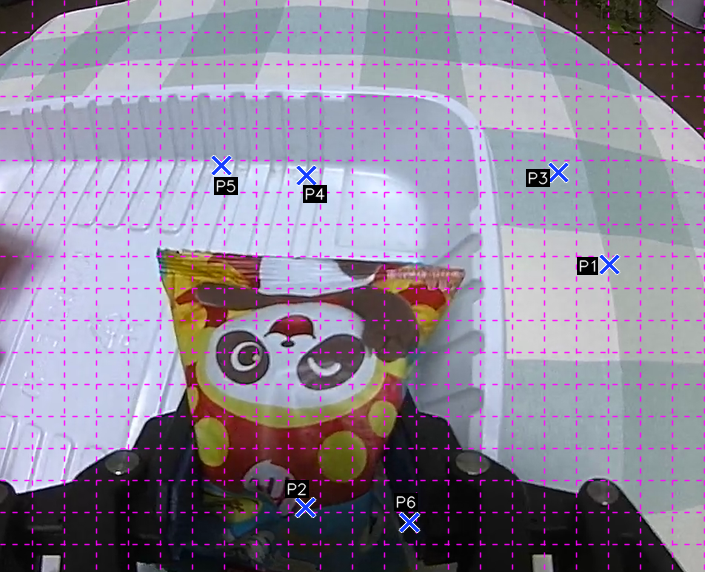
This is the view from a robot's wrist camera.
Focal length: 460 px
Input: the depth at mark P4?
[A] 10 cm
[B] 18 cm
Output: [B]
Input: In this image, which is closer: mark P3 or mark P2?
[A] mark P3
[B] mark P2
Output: [B]
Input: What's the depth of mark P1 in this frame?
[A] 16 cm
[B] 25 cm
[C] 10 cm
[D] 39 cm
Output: [A]
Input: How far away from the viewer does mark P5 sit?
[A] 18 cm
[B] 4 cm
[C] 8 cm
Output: [A]
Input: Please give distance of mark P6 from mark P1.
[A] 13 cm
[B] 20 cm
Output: [A]
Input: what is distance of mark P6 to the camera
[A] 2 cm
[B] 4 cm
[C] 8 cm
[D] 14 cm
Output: [C]
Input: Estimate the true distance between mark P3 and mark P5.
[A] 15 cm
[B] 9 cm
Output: [A]
